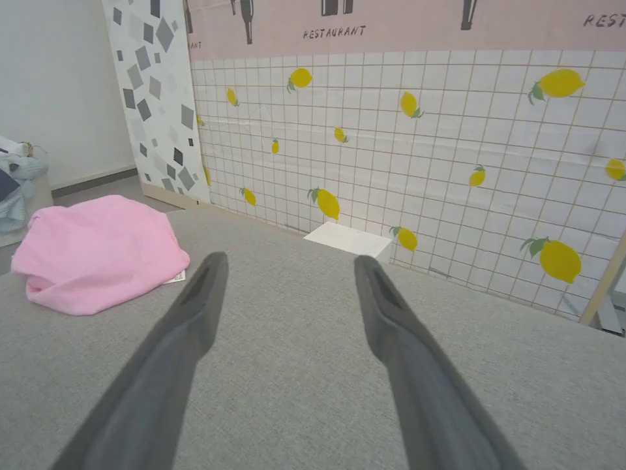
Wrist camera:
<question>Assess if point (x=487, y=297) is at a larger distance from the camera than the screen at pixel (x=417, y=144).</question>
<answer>no</answer>
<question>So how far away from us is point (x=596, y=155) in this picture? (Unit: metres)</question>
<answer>0.642</answer>
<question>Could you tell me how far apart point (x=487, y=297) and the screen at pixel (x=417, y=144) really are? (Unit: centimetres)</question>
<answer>53.1</answer>
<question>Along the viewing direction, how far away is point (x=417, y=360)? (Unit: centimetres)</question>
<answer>7.2</answer>
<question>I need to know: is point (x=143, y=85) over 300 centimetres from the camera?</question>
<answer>no</answer>
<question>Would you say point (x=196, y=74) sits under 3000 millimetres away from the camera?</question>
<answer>yes</answer>
